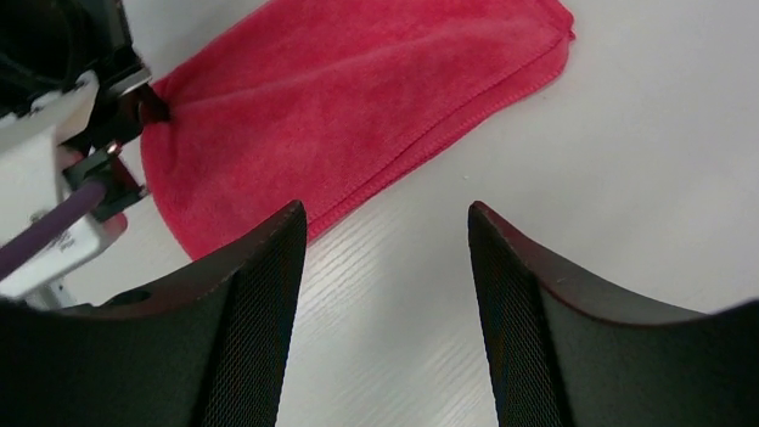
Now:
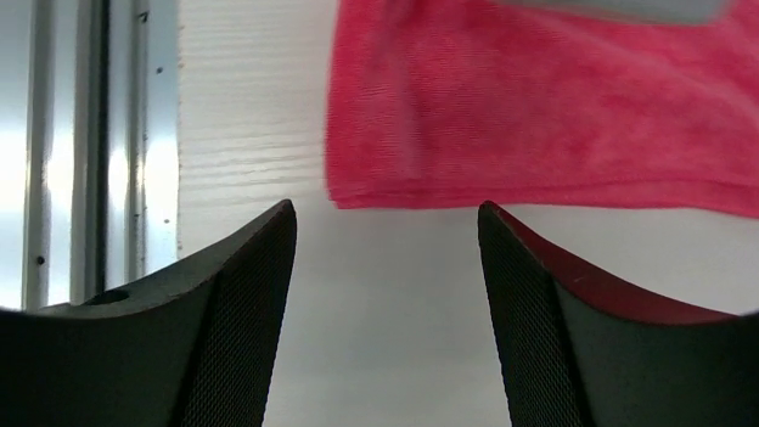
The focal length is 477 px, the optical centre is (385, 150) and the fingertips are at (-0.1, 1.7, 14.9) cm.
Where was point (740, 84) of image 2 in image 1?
[456, 14]
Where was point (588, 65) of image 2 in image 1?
[334, 86]
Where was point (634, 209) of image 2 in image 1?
[444, 150]
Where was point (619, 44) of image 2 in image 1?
[350, 54]
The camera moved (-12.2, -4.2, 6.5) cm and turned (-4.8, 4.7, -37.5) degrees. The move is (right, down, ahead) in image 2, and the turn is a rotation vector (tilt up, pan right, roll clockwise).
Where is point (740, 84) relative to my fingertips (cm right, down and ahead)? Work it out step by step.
Same point in image 1: (456, 14)
Lens distortion: small
With the camera's turn undone = (456, 14) rotated by (4.8, -4.7, 37.5) degrees = (501, 35)
Parallax in x = 501 - 740 = -239 px
Pixels from centre = 501 - 385 = 116 px
Depth = (focal length * move right - pixels from centre * move ahead) / parallax = (477 * (-12.2) - 116 * 6.5) / (-239) = (-5819.4 - 754) / (-239) = -6573.4 / (-239) = 27.5 cm
Right of the camera: about 21.1 cm
Down from the camera: about -3.9 cm
From the fingertips = (right, down, depth) - fingertips = (21.1, -3.9, 27.5) - (-0.1, 1.7, 14.9) = (21.2, -5.6, 12.6) cm
Between the fingers? no
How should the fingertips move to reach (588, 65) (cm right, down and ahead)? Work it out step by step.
Same point in image 1: (334, 86)
Lens distortion: small
With the camera's turn undone = (334, 86) rotated by (4.8, -4.7, 37.5) degrees = (359, 16)
Parallax in x = 359 - 588 = -229 px
Pixels from centre = 359 - 385 = -26 px
Depth = (focal length * move right - pixels from centre * move ahead) / parallax = (477 * (-12.2) - (-26) * 6.5) / (-229) = (-5819.4 - (-169)) / (-229) = -5650.4 / (-229) = 24.7 cm
Right of the camera: about 10.7 cm
Down from the camera: about -4.5 cm
From the fingertips = (right, down, depth) - fingertips = (10.7, -4.5, 24.7) - (-0.1, 1.7, 14.9) = (10.8, -6.2, 9.8) cm
Between the fingers? no
